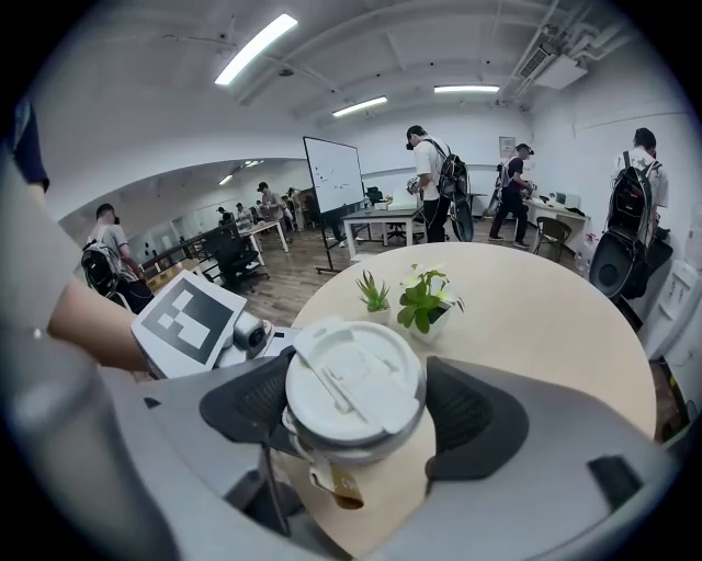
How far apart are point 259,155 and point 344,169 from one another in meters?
2.196

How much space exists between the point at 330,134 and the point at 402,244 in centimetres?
390.8

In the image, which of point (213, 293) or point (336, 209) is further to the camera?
point (336, 209)

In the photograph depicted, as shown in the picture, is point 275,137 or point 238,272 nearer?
point 238,272

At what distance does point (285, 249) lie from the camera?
3532 millimetres

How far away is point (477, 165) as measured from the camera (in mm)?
3074

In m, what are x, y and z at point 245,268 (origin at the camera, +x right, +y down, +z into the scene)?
(-1.837, -0.149, 2.474)

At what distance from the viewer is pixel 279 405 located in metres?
0.066

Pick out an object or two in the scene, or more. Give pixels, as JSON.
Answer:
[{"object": "flat white round lid", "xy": [354, 382]}, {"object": "small tan tag", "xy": [340, 488]}]

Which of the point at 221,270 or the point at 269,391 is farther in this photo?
the point at 221,270

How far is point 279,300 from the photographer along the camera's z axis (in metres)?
1.910

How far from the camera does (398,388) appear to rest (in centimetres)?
6.8

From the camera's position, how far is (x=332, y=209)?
2024 mm

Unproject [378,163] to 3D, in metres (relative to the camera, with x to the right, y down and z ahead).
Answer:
(0.624, -3.000, 3.830)

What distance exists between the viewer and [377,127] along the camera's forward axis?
11.003 ft

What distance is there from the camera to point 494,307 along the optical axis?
0.336 metres

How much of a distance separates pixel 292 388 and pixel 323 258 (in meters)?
2.857

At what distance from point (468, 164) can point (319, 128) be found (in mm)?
4173
